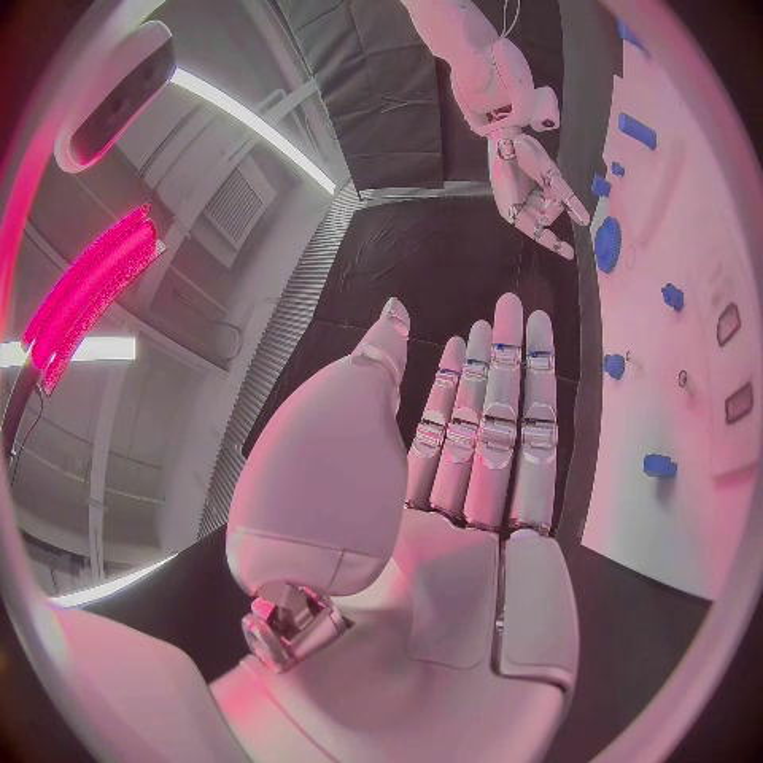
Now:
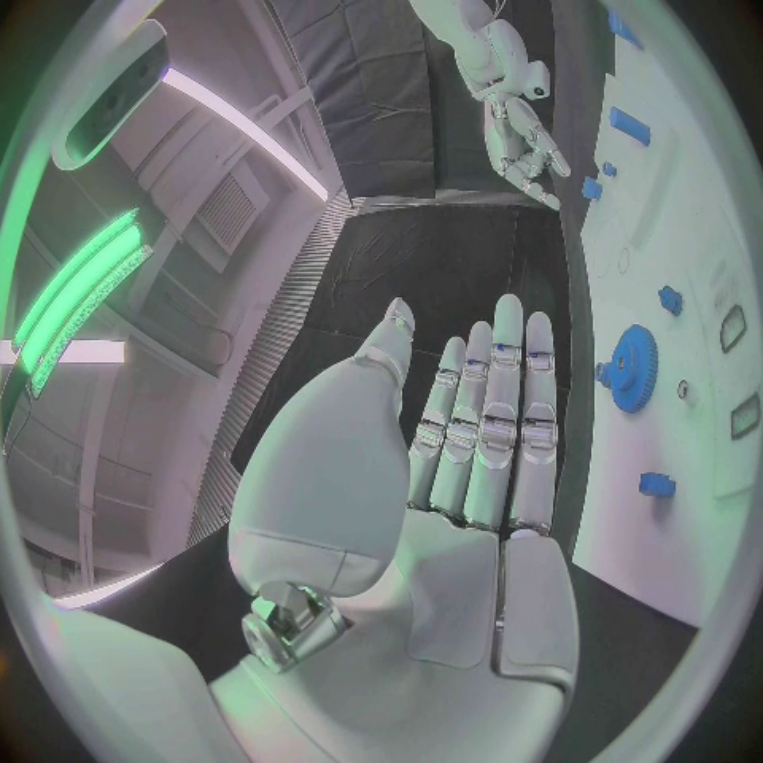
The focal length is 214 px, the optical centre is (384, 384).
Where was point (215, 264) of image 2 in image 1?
[223, 259]
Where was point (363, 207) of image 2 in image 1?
[371, 199]
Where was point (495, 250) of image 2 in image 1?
[503, 242]
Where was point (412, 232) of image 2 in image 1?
[420, 225]
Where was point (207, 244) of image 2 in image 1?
[215, 239]
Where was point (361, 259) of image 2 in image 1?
[370, 252]
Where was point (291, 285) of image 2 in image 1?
[300, 279]
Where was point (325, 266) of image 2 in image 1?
[333, 259]
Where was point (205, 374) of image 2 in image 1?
[215, 368]
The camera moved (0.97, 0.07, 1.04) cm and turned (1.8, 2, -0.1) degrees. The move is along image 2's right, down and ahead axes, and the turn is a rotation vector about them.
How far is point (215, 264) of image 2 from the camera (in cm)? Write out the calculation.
Match in image 1: (223, 259)
Lens distortion: too large to triangulate
Estimated depth: about 147.3 cm
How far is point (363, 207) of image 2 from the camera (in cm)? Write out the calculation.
Match in image 1: (371, 199)
Lens distortion: too large to triangulate
Estimated depth: about 129.4 cm
